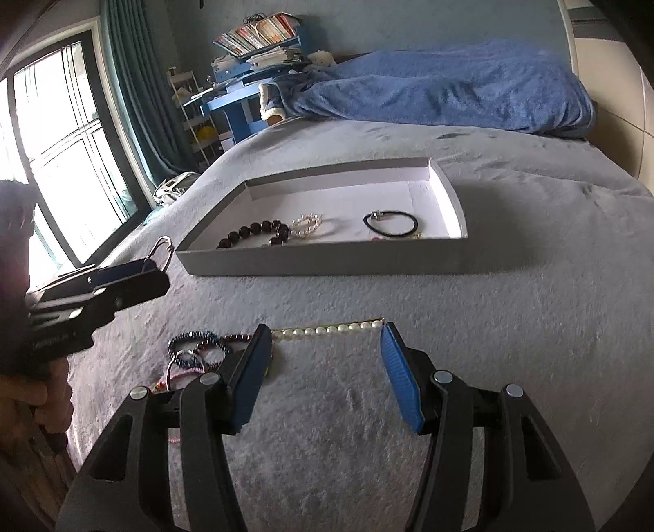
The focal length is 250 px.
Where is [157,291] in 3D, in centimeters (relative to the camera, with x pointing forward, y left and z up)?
(13.7, 10.8, -1.5)

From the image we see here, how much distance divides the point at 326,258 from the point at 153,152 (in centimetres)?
199.4

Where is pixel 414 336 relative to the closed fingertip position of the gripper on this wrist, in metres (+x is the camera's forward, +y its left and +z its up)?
(0.028, -0.059, -0.009)

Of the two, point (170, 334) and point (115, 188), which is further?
point (115, 188)

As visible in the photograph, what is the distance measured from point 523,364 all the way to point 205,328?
25.0cm

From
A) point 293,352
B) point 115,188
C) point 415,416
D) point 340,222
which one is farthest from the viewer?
point 115,188

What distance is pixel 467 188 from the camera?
0.298m

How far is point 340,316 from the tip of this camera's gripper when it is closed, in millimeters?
56

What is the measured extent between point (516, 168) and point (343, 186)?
33.0cm

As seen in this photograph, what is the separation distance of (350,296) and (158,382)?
178 mm

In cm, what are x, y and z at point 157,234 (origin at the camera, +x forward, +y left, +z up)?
(37.8, 30.0, 6.1)

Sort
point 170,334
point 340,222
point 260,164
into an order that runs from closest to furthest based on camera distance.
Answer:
point 170,334, point 340,222, point 260,164

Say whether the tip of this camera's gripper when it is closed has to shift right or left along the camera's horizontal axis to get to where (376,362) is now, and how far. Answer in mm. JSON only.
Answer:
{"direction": "right", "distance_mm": 32}

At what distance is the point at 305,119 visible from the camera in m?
0.899

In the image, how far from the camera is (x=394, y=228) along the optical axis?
9.87 inches

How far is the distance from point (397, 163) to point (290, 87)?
0.916 m

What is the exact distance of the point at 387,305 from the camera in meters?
0.182

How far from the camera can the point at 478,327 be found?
0.484 ft

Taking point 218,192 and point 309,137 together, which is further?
point 309,137

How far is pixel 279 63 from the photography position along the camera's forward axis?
37.97 inches

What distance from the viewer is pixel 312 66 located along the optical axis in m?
1.245

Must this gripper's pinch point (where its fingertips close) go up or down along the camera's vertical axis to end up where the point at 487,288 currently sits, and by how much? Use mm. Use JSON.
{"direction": "up", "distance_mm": 21}

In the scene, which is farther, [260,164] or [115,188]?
[115,188]

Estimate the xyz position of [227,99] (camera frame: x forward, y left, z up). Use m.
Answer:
(1.288, 0.631, 1.108)

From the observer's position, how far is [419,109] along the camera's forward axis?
2.379ft

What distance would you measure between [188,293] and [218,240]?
0.311 feet

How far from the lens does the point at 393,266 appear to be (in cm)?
19.7
